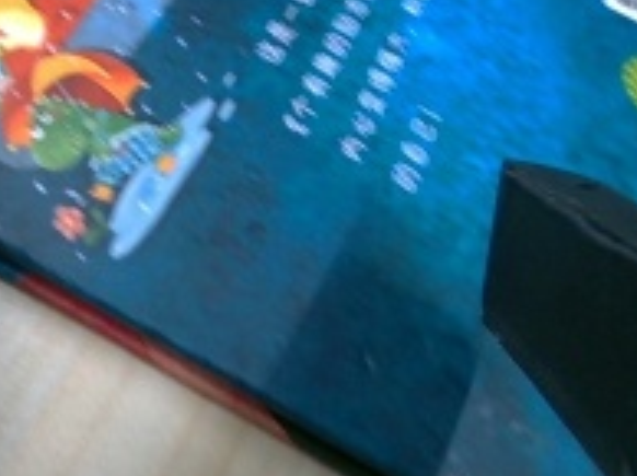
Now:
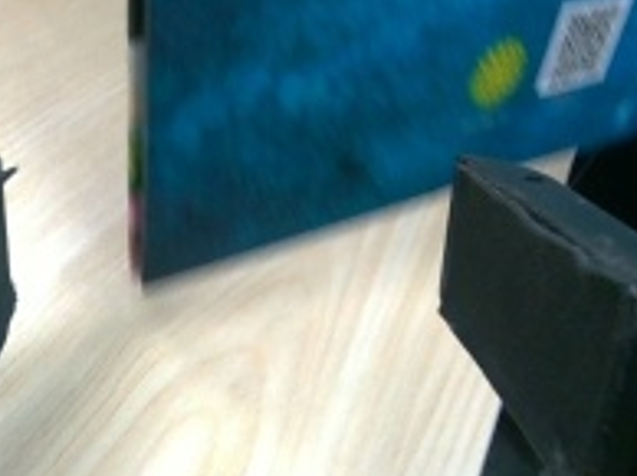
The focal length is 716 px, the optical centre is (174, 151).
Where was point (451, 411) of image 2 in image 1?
hidden
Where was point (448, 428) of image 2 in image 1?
hidden
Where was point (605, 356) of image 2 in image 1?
on the gripper
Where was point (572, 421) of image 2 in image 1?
on the gripper
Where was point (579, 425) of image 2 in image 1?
on the gripper
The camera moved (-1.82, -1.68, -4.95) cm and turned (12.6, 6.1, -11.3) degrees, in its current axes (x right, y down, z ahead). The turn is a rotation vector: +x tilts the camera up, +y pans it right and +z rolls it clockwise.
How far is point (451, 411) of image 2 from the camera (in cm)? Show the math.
Match in image 1: hidden, so can't triangulate
Depth ≈ 19.1 cm
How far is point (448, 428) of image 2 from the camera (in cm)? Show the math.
Match in image 1: hidden, so can't triangulate
Depth ≈ 18.7 cm
